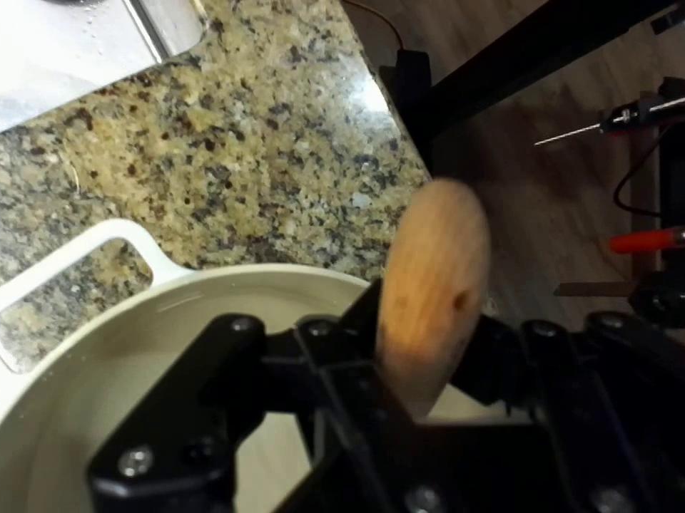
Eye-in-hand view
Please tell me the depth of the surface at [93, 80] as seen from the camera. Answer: Estimated at 29.8 cm.
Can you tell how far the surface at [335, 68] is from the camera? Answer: I'd estimate 34.4 cm.
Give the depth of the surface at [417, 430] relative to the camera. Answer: Maybe 8.6 cm.
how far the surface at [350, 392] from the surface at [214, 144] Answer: Around 25.3 cm, point to point.
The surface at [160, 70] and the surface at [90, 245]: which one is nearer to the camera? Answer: The surface at [90, 245] is in front.
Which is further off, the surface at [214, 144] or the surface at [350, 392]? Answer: I think the surface at [214, 144].
